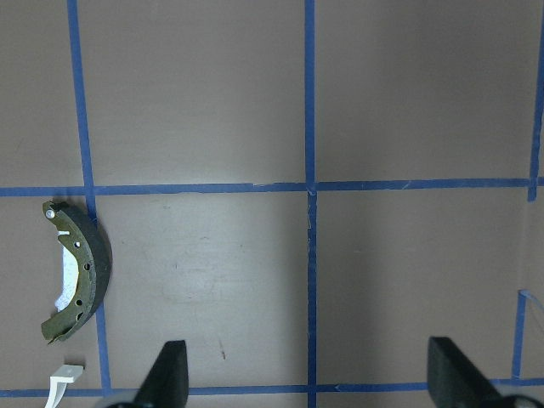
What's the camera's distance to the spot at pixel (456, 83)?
41.1 cm
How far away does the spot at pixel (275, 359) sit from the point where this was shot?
45.8 cm
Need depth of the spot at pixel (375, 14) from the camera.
40.0 cm
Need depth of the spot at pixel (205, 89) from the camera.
41.0 cm
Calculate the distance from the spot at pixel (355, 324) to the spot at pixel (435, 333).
9.4 cm
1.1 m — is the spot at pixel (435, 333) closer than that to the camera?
yes
